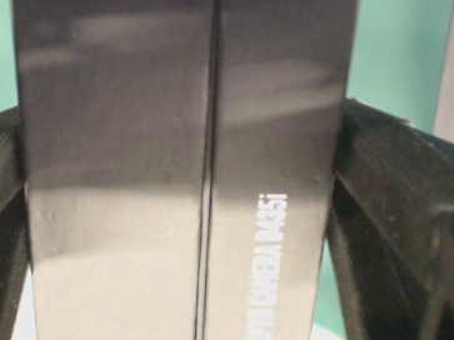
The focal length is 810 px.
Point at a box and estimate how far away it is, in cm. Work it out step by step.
Position in the image: (190, 79)
Endpoints: (18, 66), (348, 66)
Size in pixels = 348 - 18 = 330 px
Actual size ~ 4.8 cm
Depth = focal length * actual size / size in pixels = 810 * 4.8 / 330 = 11.8 cm
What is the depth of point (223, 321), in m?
0.144
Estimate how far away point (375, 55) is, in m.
0.433
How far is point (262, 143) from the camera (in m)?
0.125
